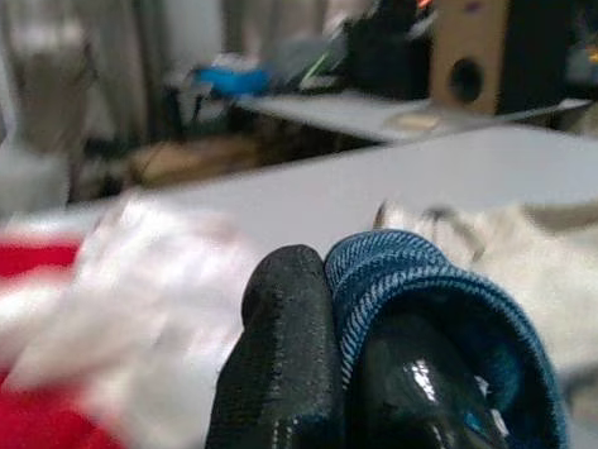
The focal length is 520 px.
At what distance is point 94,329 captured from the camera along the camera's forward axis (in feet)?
0.919

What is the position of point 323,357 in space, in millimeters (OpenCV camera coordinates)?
(3, 16, 60)

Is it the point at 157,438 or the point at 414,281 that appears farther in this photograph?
the point at 157,438

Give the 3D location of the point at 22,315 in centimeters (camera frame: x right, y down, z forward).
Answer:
(-15.0, 5.0, 27.3)

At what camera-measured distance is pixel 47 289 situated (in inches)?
11.69

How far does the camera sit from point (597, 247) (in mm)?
469

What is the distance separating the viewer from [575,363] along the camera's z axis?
0.315 m

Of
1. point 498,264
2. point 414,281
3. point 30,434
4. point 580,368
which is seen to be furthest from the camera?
point 498,264

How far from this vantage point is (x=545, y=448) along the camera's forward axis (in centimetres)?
6.9

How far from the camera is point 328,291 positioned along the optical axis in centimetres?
7.6

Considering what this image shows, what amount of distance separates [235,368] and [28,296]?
26.8 centimetres

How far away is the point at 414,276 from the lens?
6.9 centimetres

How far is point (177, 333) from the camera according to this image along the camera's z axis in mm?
293

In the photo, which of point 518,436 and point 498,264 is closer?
point 518,436

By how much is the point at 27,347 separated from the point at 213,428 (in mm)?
250

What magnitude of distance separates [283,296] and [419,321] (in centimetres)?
1.8

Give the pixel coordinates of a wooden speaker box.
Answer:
(491, 29)
